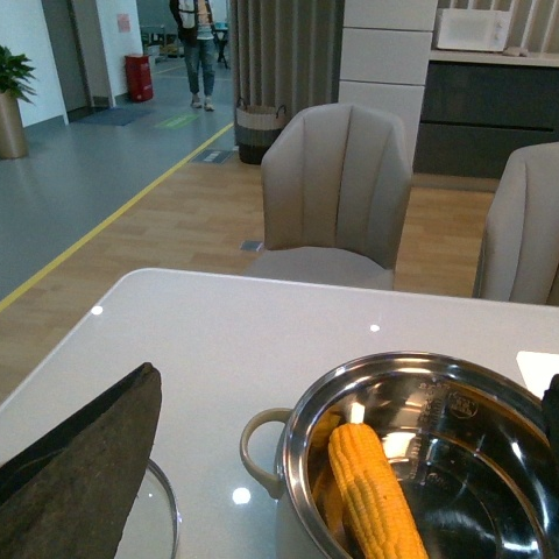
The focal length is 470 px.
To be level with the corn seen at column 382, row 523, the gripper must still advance 13.0 cm.
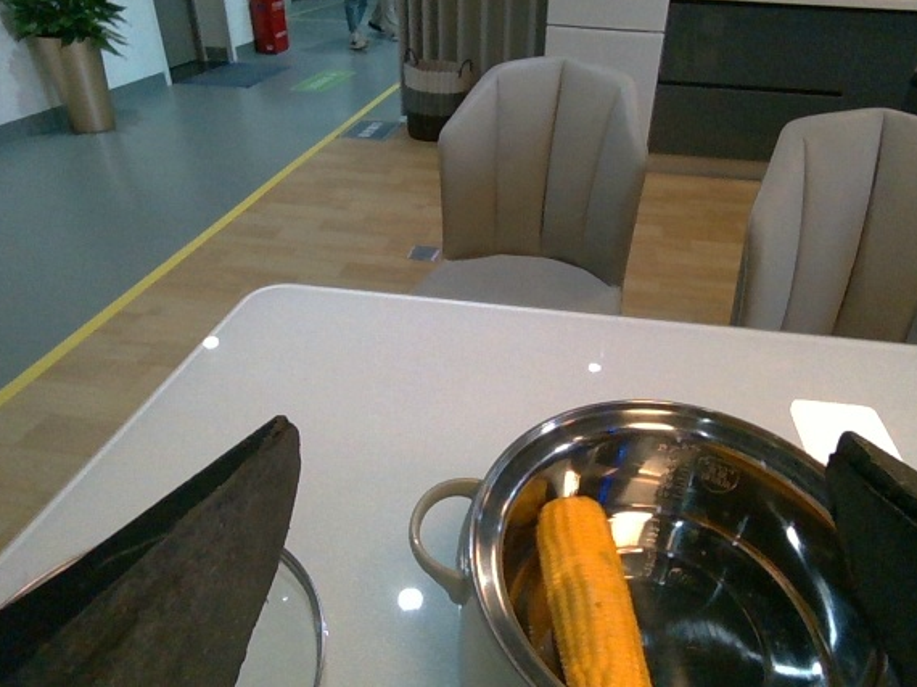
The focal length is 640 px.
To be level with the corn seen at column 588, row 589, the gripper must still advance 15.6 cm.
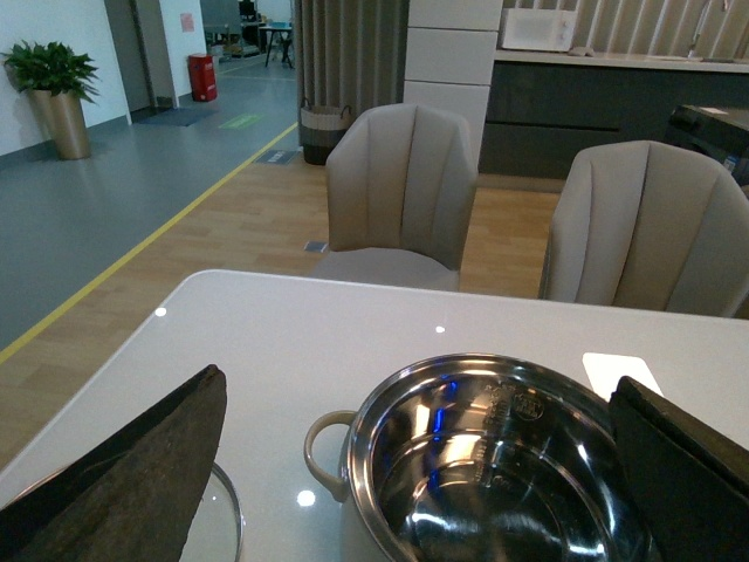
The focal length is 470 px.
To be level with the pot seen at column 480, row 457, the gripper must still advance 22.7 cm.
